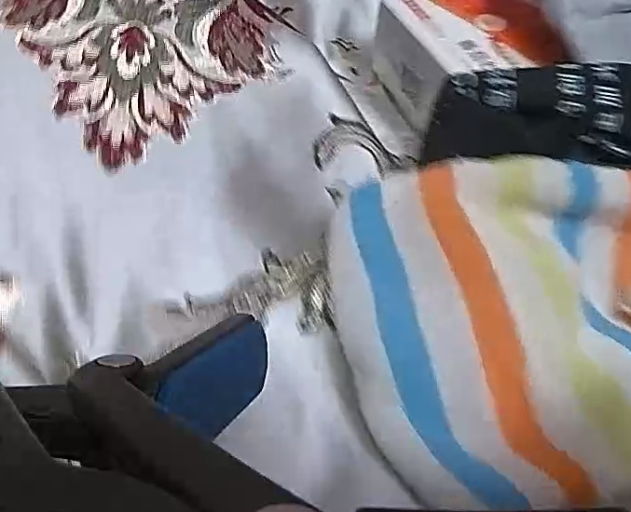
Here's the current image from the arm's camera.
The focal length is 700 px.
Is the spot at (43, 298) farther from the camera than the spot at (458, 20)?
No.
What's the depth to the spot at (409, 208)?
The camera is 21.1 cm from the spot at (409, 208).
distance from camera to the spot at (402, 91)?
Approximately 30.8 cm.
Give the depth of the spot at (92, 170) relative to the camera.
The depth is 25.1 cm.
Give the depth of the spot at (24, 208) relative to the camera.
That's 23.8 cm.
Could you estimate how far the spot at (152, 221) is from the camera?
Somewhere near 24.9 cm.
